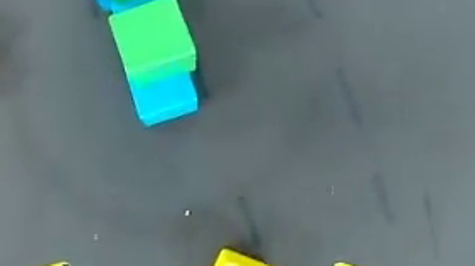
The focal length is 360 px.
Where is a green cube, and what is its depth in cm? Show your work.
Position in the image: (154, 37)
Endpoints: (120, 53), (187, 31)
Size in pixels = sqrt((187 - 120)^2 + (53 - 31)^2) = 71 px
Physical size: about 2.9 cm
Depth = focal length * physical size / size in pixels = 360 * 2.9 / 71 = 14.7 cm
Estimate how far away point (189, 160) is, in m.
0.197
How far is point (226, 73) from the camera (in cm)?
20.2
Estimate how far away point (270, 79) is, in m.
0.203
